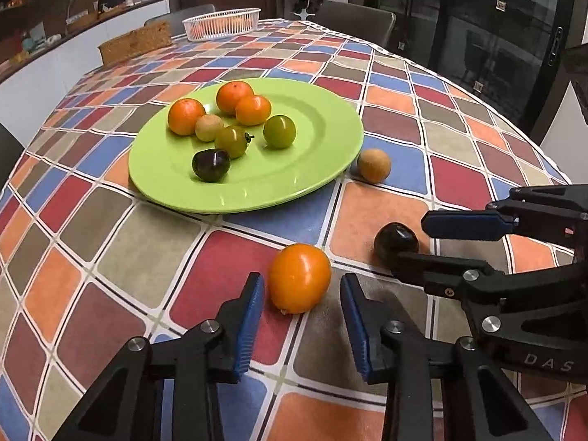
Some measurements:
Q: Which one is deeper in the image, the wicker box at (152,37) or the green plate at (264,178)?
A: That's the wicker box.
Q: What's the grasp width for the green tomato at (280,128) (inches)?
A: 1.0 in or so.
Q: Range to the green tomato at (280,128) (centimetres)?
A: Its depth is about 19.2 cm.
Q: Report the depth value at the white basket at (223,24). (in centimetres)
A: 56.2 cm from the camera.
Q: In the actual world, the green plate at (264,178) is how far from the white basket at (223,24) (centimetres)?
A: It comes to 69.5 cm.
